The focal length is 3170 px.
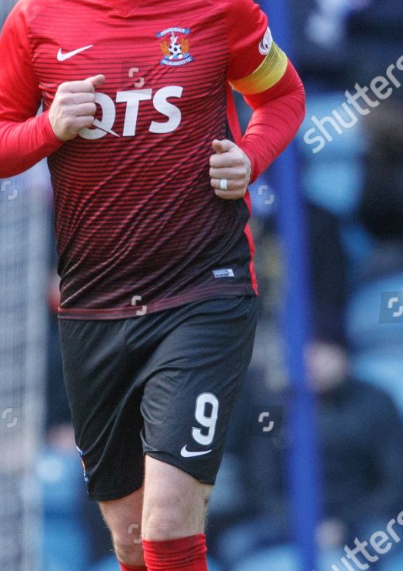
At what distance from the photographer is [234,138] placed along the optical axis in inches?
291

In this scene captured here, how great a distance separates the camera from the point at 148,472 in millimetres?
6637

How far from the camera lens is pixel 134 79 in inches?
272

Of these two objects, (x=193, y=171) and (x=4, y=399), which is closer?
(x=193, y=171)

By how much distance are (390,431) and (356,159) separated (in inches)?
99.4

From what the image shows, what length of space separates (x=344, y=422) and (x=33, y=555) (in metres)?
1.91

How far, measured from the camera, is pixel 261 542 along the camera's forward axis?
579 inches

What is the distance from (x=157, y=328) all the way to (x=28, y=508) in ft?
20.8

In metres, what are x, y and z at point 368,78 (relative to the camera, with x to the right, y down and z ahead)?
(0.86, -1.07, 16.40)

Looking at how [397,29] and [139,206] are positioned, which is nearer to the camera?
[139,206]

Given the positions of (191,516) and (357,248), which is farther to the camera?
(357,248)

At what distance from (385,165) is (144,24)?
9030mm

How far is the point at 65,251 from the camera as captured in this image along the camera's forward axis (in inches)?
283

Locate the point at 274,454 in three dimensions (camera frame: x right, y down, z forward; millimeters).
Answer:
(348, 801, 15029)

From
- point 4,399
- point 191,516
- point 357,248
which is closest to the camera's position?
point 191,516

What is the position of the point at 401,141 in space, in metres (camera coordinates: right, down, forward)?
(1.00, -0.72, 15.87)

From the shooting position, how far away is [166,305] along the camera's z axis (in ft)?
22.5

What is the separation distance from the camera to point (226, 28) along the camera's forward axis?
281 inches

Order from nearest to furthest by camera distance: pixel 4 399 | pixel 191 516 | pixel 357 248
pixel 191 516 → pixel 4 399 → pixel 357 248

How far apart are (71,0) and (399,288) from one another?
28.6ft

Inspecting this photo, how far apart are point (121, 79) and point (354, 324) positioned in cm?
915

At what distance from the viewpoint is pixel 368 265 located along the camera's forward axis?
15935mm

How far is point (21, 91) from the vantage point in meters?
7.22
